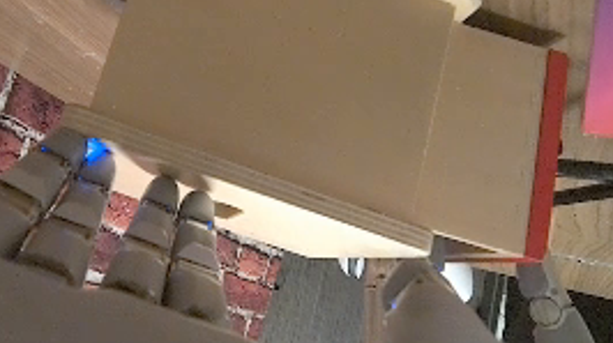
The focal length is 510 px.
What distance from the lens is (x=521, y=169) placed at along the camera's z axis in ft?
0.80

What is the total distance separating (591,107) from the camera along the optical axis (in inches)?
6.87

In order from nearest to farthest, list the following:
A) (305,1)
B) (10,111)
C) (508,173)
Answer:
(305,1) → (508,173) → (10,111)

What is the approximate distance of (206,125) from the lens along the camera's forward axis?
0.623 ft

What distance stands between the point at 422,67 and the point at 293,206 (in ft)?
0.26

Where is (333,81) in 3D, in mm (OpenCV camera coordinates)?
(8, -33, 210)

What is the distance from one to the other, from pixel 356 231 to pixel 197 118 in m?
0.07

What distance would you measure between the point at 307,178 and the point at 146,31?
8.1cm

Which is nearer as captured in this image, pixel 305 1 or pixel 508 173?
pixel 305 1

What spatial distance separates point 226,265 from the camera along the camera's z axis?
3.377ft

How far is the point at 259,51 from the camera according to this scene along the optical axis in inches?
7.94

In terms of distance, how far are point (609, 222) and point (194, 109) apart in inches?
17.33

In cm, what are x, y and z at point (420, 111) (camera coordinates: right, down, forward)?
(4.3, -2.2, 21.9)

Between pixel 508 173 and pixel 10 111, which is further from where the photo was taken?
pixel 10 111

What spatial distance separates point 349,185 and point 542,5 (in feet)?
0.37

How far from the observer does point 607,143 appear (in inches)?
14.00

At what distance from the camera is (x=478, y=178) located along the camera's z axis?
23.6 cm

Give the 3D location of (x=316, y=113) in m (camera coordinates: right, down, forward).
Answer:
(0.002, -0.021, 0.205)

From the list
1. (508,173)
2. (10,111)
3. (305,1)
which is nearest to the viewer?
(305,1)

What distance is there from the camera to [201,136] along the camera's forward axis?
188 mm

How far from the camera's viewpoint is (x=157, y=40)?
0.19m

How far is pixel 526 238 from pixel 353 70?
0.320 ft
